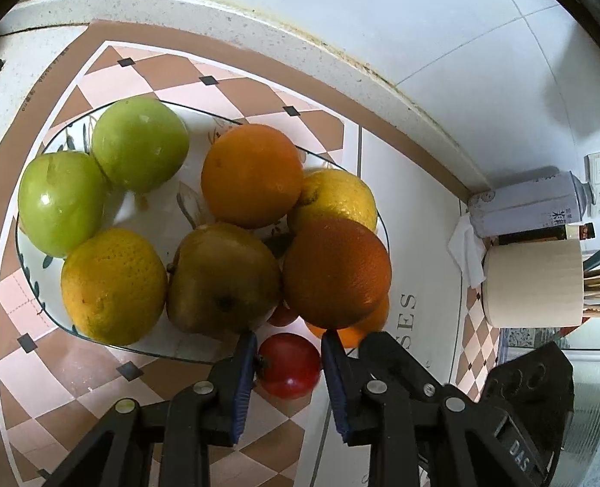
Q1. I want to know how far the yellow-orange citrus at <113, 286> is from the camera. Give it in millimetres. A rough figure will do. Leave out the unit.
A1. 88

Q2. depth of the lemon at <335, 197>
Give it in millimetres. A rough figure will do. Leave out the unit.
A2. 153

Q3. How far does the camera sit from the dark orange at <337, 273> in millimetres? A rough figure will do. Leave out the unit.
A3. 107

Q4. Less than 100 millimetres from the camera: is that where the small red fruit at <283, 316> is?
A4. No

